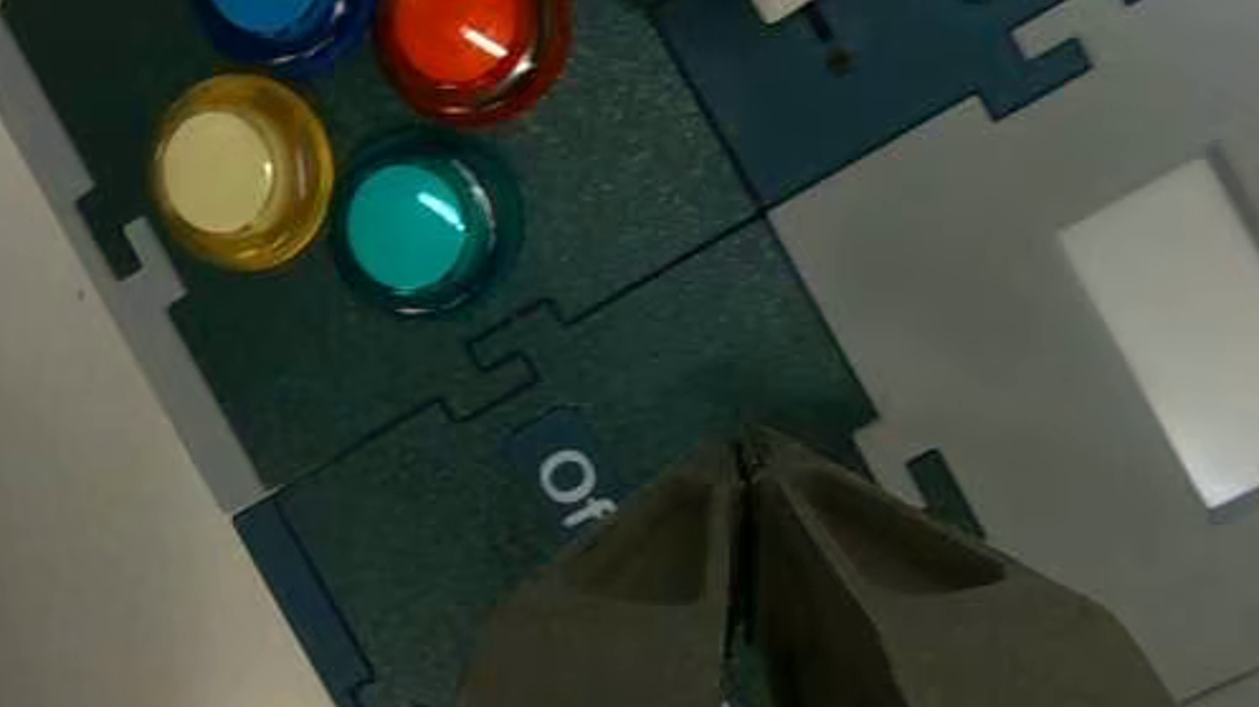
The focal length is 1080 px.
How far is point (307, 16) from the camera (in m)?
0.173
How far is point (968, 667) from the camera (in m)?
0.076
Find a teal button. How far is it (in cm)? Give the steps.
Pixel: (421, 211)
Edge pixels: (348, 234), (492, 234)
Size in the image = 492 - 348 = 144 px
Actual size ~ 2.3 cm
Distance = focal length * actual size / size in the image = 1080 * 2.3 / 144 = 17.2 cm
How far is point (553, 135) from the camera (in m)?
0.175
